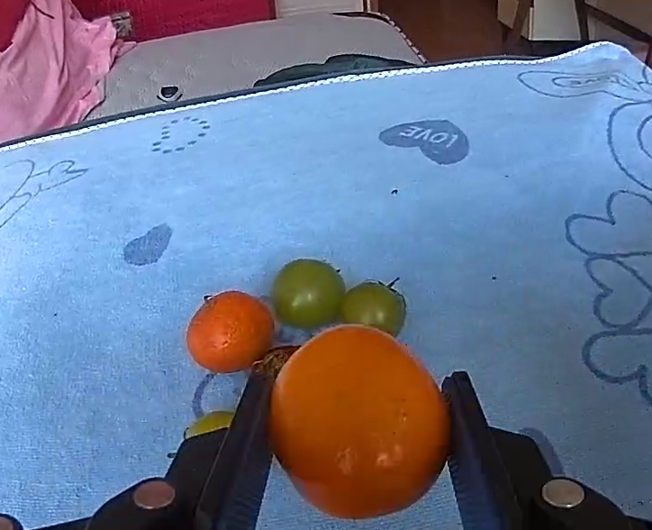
**the camera and the blue cloth @ <3, 373> less than 20 inches apart?**
yes

**What distance separates point <49, 100> from the camera? Reply in plain English.**
Point <49, 100> sits about 54.3 inches away.

**I'm trying to figure out if point <330, 483> or point <643, 150> is closer to the camera. Which? Reply in plain English.**
Point <330, 483> is closest.

